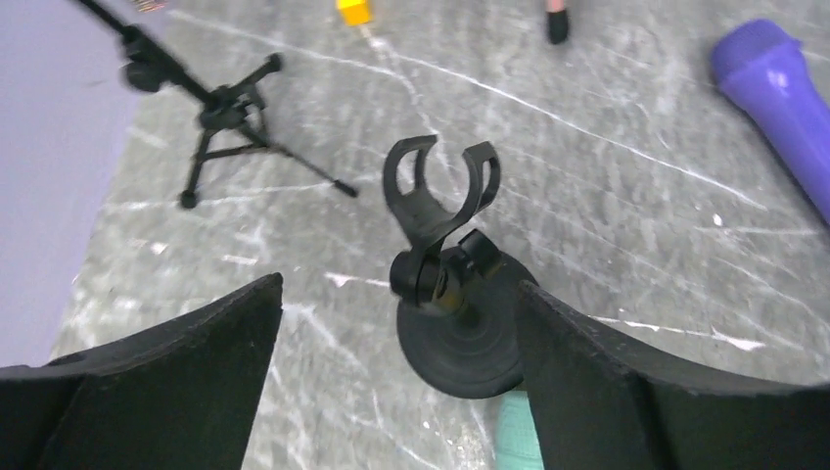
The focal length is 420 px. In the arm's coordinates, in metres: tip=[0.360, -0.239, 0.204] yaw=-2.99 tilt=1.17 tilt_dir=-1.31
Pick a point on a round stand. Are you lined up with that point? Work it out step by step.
Round stand: at (459, 348)
Where the gripper would land, going straight down: (410, 294)
Offset right in the picture ≈ -0.004 m
Offset up in the picture ≈ -0.018 m
Picture right, in the arm's axes = (cos(yaw), sin(yaw)) = (cos(-2.99), sin(-2.99)) = (-0.989, -0.151)
Picture up, in the arm's axes = (-sin(yaw), cos(yaw)) = (0.151, -0.989)
Move = offset right * picture right + offset up * picture up = -0.004 * (-0.989, -0.151) + (-0.018) * (0.151, -0.989) = (0.001, 0.018) m
Goal = tip + move = (0.360, -0.239) + (0.001, 0.018) = (0.361, -0.221) m
Length of the move = sqrt(0.001^2 + 0.018^2) = 0.018 m
Lined up (within 0.02 m)? 0.018 < 0.02, so yes
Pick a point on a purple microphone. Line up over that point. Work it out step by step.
Purple microphone: at (759, 64)
Where the gripper would land, going straight down: (410, 294)
Offset right in the picture ≈ 0.210 m
Offset up in the picture ≈ 0.169 m
Picture right, in the arm's axes = (cos(yaw), sin(yaw)) = (cos(-2.99), sin(-2.99)) = (-0.989, -0.151)
Picture up, in the arm's axes = (-sin(yaw), cos(yaw)) = (0.151, -0.989)
Move = offset right * picture right + offset up * picture up = 0.210 * (-0.989, -0.151) + 0.169 * (0.151, -0.989) = (-0.182, -0.199) m
Goal = tip + move = (0.360, -0.239) + (-0.182, -0.199) = (0.178, -0.438) m
Length of the move = sqrt((-0.182)^2 + (-0.199)^2) = 0.270 m
Lined up to begin with (within 0.02 m)? 0.270 >= 0.02, so no
